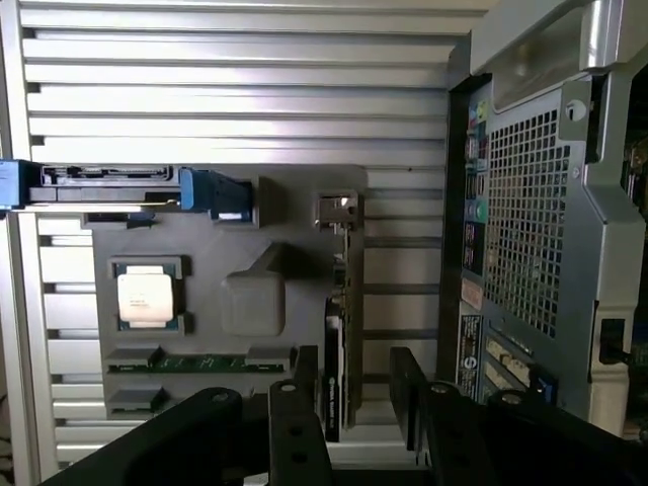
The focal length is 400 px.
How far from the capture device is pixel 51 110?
0.314 meters

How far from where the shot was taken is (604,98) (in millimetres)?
167

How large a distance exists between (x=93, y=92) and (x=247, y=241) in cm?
17.0

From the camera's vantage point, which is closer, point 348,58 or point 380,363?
point 348,58

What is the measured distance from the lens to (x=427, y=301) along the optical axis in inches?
13.21

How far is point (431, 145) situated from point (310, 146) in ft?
0.321

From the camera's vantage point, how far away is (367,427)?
1.143 feet

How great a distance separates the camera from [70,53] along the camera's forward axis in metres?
0.309

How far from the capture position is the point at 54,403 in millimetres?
343

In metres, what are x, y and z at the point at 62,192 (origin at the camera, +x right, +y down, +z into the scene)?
(-0.110, -0.023, 0.166)

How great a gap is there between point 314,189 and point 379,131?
70 millimetres

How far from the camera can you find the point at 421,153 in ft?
1.055

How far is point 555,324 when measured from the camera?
0.191 m

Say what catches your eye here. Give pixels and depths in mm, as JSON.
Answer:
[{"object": "gpu", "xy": [341, 333], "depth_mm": 252}]

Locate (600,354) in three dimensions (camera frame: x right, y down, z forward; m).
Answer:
(0.116, 0.045, 0.165)

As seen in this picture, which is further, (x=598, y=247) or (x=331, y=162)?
(x=331, y=162)

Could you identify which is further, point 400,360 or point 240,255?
point 240,255

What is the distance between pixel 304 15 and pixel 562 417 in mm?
315
